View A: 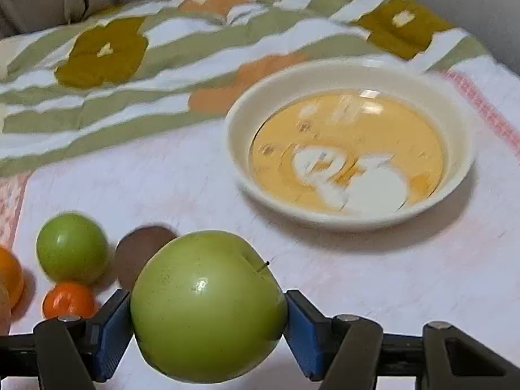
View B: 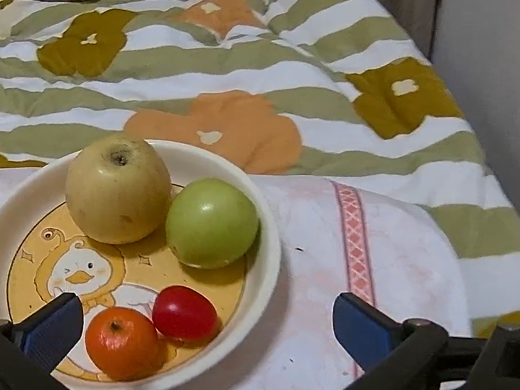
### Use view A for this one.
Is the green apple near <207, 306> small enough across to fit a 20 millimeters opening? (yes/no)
no

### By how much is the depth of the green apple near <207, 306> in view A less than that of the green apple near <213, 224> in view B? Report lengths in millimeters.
123 millimeters

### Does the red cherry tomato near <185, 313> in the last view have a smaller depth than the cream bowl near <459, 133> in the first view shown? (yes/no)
yes

